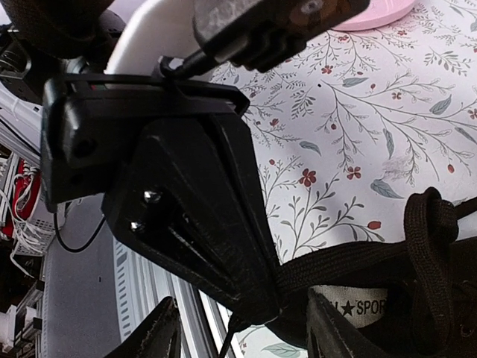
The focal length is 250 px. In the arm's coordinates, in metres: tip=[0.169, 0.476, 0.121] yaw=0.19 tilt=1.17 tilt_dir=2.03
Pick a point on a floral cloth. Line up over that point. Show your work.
Floral cloth: at (363, 122)
Going straight down, the gripper lands at: (243, 307)
Error right in the picture ≈ 0.081 m
Error up in the picture ≈ 0.170 m
Picture right, in the arm's axes = (cos(yaw), sin(yaw)) = (cos(0.19), sin(0.19)) = (0.982, 0.189)
Picture up, in the arm's axes = (-sin(yaw), cos(yaw)) = (-0.189, 0.982)
Move = error right × picture right + error up × picture up = 0.081 × (0.982, 0.189) + 0.170 × (-0.189, 0.982) = (0.047, 0.182) m
Target = tip + move = (0.169, 0.476) + (0.047, 0.182) = (0.216, 0.658) m
Length of the move = √(0.047² + 0.182²) = 0.188 m
Lined up before moving (within 0.02 m)? 0.188 ≥ 0.02, so no
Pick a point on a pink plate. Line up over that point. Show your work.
Pink plate: at (388, 15)
Going straight down, the gripper lands at: (243, 307)
Error right in the picture ≈ 0.190 m
Error up in the picture ≈ 0.307 m
Picture right, in the arm's axes = (cos(yaw), sin(yaw)) = (cos(0.19), sin(0.19)) = (0.982, 0.189)
Picture up, in the arm's axes = (-sin(yaw), cos(yaw)) = (-0.189, 0.982)
Move = error right × picture right + error up × picture up = 0.190 × (0.982, 0.189) + 0.307 × (-0.189, 0.982) = (0.129, 0.337) m
Target = tip + move = (0.169, 0.476) + (0.129, 0.337) = (0.298, 0.813) m
Length of the move = √(0.129² + 0.337²) = 0.361 m
Lined up before moving (within 0.02 m)? 0.361 ≥ 0.02, so no
